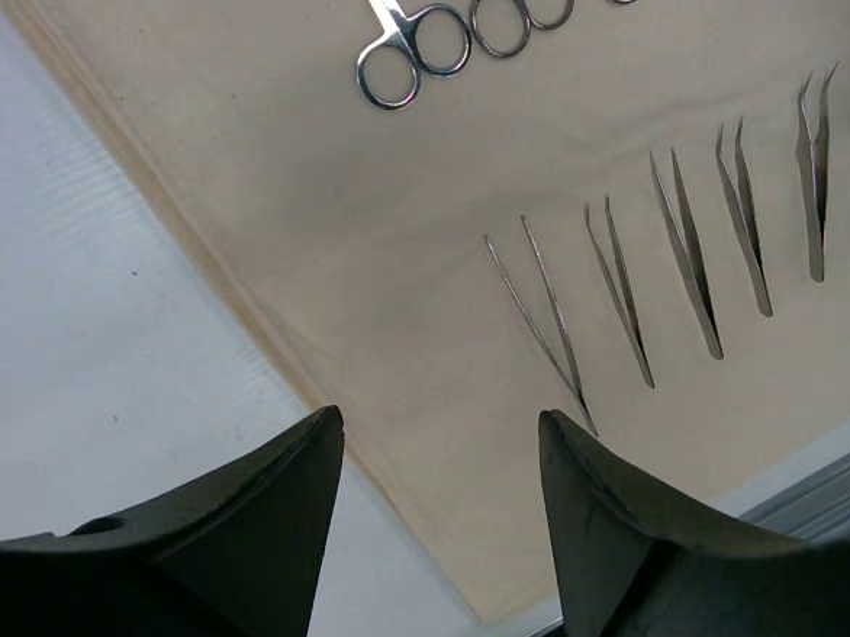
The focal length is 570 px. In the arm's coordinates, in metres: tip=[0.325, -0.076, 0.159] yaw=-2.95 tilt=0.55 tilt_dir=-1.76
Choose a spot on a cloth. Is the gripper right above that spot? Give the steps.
Cloth: at (334, 214)
Going straight down, the gripper lands at: (389, 284)
Gap right in the picture ~ -0.024 m
Gap up in the picture ~ 0.034 m
Picture right, in the arm's axes = (cos(yaw), sin(yaw)) = (cos(-2.95), sin(-2.95)) = (-0.982, -0.190)
Picture up, in the arm's axes = (-sin(yaw), cos(yaw)) = (0.190, -0.982)
Move = gap right * picture right + gap up * picture up = -0.024 * (-0.982, -0.190) + 0.034 * (0.190, -0.982) = (0.030, -0.029) m
New position = tip + move = (0.325, -0.076) + (0.030, -0.029) = (0.355, -0.105) m
Length of the move = sqrt(0.030**2 + (-0.029)**2) = 0.042 m
Lined up (within 0.02 m)? 0.042 >= 0.02, so no
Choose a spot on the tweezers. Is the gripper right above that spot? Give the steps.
Tweezers: at (572, 383)
Going straight down, the gripper lands at: (389, 284)
Gap right in the picture ~ 0.103 m
Gap up in the picture ~ -0.065 m
Picture right, in the arm's axes = (cos(yaw), sin(yaw)) = (cos(-2.95), sin(-2.95)) = (-0.982, -0.190)
Picture up, in the arm's axes = (-sin(yaw), cos(yaw)) = (0.190, -0.982)
Move = gap right * picture right + gap up * picture up = 0.103 * (-0.982, -0.190) + (-0.065) * (0.190, -0.982) = (-0.113, 0.044) m
New position = tip + move = (0.325, -0.076) + (-0.113, 0.044) = (0.212, -0.032) m
Length of the move = sqrt((-0.113)**2 + 0.044**2) = 0.121 m
Lined up (within 0.02 m)? 0.121 >= 0.02, so no
